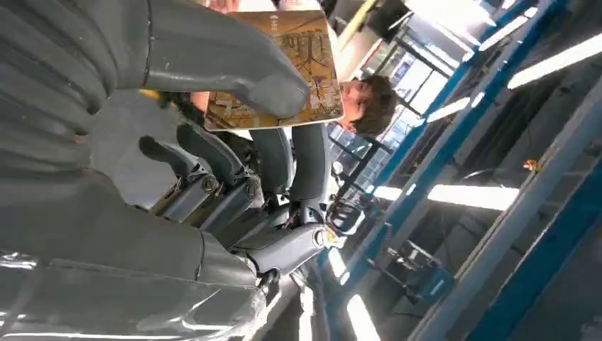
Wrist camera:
Input: For this photo, is the point at (423, 190) or the point at (499, 258) closer to the camera?
Output: The point at (499, 258).
Input: What's the z-distance of the point at (455, 303) from the camera?
Output: 7.0 feet.
Input: What's the z-distance of the point at (515, 206) from the camera?
Output: 7.2 feet.
Input: I'd like the distance from the camera to the point at (483, 253).
Output: 7.1 feet.
Input: Are the camera and the point at (400, 268) separated by more than 10 feet?
Output: No.
Input: So how far away from us is the point at (527, 190) in this picture?
Output: 7.1 feet.
